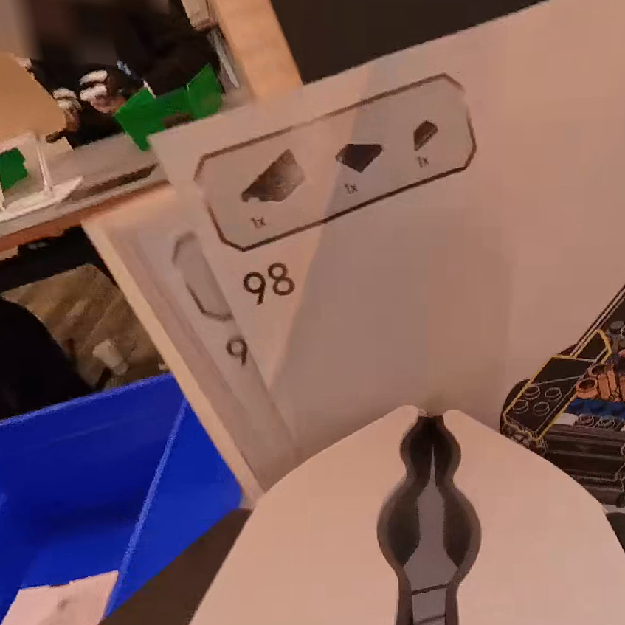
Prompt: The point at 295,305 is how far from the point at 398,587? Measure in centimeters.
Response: 6.7

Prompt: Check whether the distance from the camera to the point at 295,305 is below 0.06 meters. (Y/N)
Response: N

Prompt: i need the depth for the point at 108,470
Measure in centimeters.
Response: 52.5

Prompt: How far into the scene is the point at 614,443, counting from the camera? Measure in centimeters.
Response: 12.7

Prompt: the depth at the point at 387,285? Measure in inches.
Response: 4.9

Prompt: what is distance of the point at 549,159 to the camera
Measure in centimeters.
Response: 11.8

